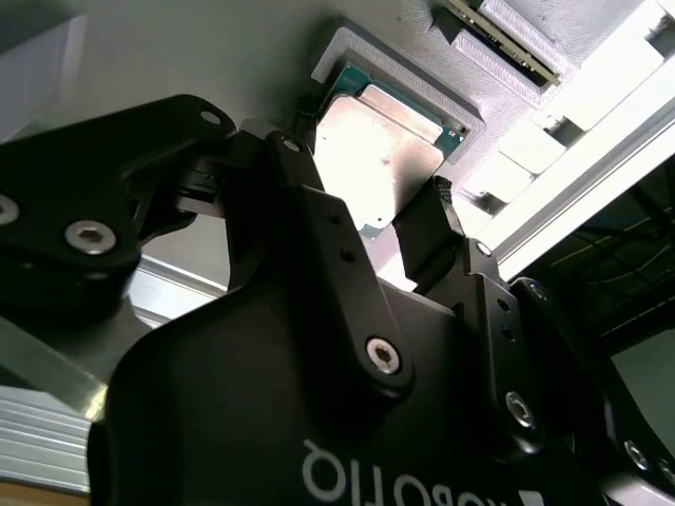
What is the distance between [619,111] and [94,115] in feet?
0.631

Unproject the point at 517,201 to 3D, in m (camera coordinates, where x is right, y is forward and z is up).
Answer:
(0.079, 0.181, 0.022)

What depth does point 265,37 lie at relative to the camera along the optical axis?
0.132m

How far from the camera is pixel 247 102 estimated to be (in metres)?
0.147

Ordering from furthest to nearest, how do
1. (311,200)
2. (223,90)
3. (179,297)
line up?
(179,297) → (223,90) → (311,200)

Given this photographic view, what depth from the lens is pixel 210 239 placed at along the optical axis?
0.194 metres

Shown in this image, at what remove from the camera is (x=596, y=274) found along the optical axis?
1.332m

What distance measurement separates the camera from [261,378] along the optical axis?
0.066 metres

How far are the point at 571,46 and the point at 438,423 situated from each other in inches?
4.87

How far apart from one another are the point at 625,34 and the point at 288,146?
0.119 m

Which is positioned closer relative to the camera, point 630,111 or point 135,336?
point 135,336

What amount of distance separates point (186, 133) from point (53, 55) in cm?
6.8

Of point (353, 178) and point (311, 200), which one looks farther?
point (353, 178)

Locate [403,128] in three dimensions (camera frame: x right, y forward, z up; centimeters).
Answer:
(2.1, 13.2, 3.9)

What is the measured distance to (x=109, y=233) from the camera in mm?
66

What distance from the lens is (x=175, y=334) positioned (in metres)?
0.065

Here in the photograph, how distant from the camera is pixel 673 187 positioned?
813mm

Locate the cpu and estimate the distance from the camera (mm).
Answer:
[382, 148], 139 mm
